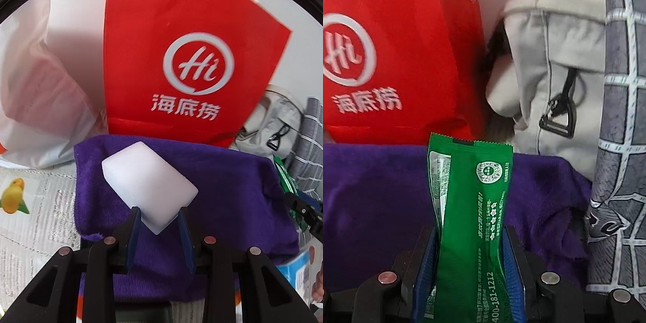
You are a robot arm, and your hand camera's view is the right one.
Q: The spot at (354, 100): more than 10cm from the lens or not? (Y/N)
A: Y
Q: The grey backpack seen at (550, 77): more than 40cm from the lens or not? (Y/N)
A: N
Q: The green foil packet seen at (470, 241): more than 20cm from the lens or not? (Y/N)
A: N
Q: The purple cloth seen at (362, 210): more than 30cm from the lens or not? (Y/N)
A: N
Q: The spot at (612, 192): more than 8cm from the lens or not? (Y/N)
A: Y
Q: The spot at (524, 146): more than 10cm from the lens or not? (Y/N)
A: Y
